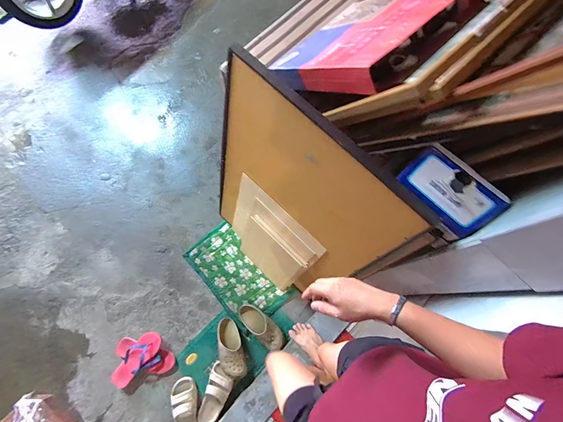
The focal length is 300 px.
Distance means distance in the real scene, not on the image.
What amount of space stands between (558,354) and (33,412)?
5.584 ft

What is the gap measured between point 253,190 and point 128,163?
899 mm

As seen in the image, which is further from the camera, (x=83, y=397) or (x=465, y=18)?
(x=83, y=397)

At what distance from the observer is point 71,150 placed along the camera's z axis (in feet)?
5.380

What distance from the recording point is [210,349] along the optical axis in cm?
132.5

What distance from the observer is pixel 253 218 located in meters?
1.179

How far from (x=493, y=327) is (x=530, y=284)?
111 millimetres

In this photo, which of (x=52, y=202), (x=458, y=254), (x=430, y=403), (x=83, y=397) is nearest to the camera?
(x=430, y=403)

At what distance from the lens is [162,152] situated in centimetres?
165.2

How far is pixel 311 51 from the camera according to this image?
31.93 inches

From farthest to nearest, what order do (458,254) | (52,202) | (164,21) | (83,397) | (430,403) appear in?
(164,21)
(52,202)
(83,397)
(458,254)
(430,403)

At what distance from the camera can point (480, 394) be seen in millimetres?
291

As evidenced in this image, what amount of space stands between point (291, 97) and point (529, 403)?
2.116ft

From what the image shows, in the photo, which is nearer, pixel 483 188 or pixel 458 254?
pixel 483 188

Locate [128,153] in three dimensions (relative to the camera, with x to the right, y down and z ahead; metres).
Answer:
(-0.833, -0.308, 1.638)

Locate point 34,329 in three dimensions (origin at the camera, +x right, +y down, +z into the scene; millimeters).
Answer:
(-1130, 542, 1349)

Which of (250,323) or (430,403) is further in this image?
(250,323)

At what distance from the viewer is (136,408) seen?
1288 mm

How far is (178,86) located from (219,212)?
851 mm

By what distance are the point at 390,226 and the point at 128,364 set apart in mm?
1240

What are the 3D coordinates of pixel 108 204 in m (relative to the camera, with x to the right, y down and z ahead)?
(-0.881, -0.031, 1.529)

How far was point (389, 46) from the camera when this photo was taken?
599 mm

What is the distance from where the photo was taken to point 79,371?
129.5cm
